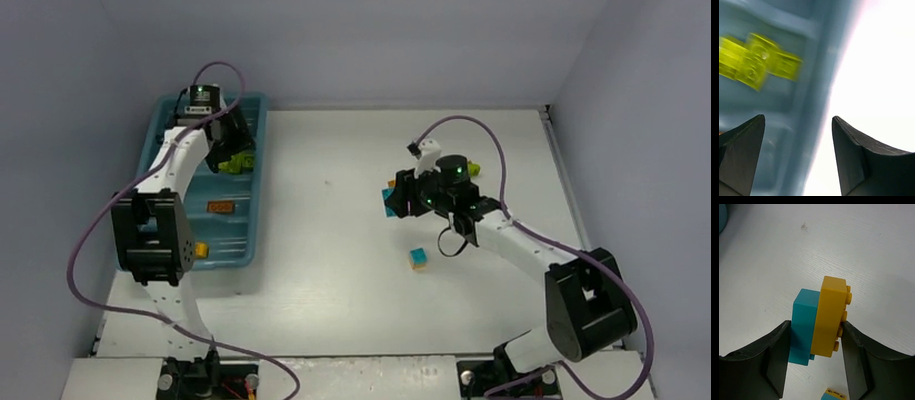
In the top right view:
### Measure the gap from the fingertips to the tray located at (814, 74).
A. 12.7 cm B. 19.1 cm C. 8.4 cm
A.

